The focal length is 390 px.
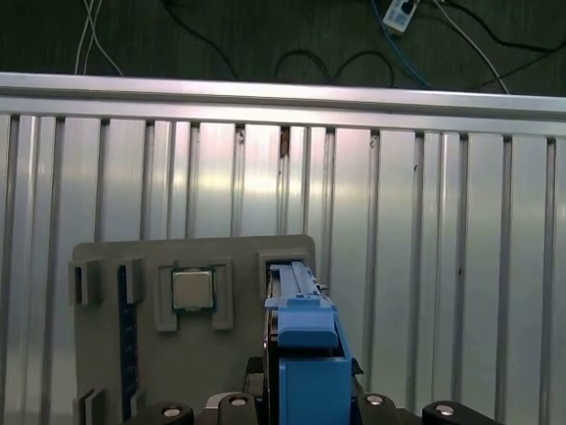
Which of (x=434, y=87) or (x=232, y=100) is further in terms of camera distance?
(x=434, y=87)

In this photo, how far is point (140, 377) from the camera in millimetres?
320

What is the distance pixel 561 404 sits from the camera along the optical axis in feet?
1.118

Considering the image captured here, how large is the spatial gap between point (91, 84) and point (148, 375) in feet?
0.846

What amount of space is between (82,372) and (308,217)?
235 millimetres

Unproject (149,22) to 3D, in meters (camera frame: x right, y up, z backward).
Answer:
(-0.418, 0.593, -1.211)

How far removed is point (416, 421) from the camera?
112 mm

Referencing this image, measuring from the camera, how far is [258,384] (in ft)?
0.417

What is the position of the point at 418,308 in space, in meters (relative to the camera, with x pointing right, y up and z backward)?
(0.120, -0.085, -0.342)

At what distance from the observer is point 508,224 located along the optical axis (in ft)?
1.149

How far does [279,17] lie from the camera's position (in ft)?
3.978

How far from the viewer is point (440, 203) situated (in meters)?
0.350

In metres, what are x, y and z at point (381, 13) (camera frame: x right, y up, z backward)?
(0.305, 0.615, -1.217)

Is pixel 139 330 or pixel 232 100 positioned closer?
pixel 139 330

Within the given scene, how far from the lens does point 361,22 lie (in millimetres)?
1219

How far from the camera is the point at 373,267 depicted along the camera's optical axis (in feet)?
1.128

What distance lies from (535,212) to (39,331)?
452 millimetres

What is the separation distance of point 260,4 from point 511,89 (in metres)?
0.831

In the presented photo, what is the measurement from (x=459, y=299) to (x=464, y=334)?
31mm

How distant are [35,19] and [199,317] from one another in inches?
52.50

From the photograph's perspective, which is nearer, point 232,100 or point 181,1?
point 232,100
